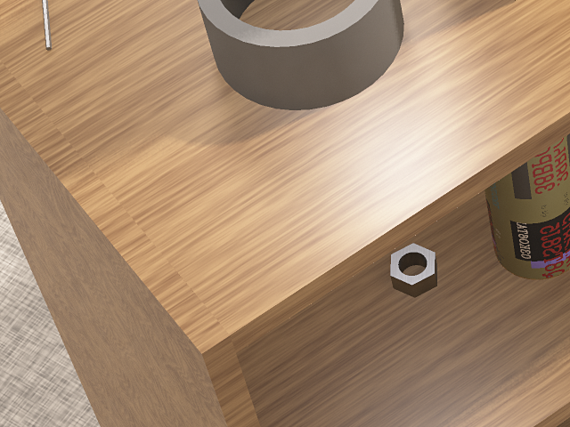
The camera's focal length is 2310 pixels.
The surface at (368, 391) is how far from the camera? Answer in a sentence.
The surface at (368, 391) has a depth from the camera of 1.31 meters.
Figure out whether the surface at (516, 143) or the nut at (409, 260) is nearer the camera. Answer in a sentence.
Depth-wise, of the nut at (409, 260) and the surface at (516, 143), the nearer is the surface at (516, 143).
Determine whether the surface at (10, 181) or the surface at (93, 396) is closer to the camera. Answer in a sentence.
Of the surface at (10, 181) and the surface at (93, 396), the camera is closer to the surface at (10, 181).
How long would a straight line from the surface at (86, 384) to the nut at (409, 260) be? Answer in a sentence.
The Euclidean distance from the surface at (86, 384) to the nut at (409, 260) measures 0.26 meters.
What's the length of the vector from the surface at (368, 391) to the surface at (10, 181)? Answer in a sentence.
The distance separating the surface at (368, 391) and the surface at (10, 181) is roughly 0.23 meters.
